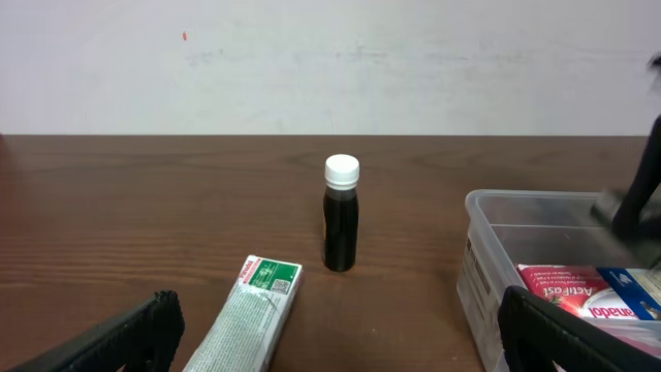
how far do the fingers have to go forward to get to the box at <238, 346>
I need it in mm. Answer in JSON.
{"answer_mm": 88}
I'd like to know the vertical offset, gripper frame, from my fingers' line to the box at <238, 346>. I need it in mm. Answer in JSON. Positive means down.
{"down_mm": 128}
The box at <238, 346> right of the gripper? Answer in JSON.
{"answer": false}
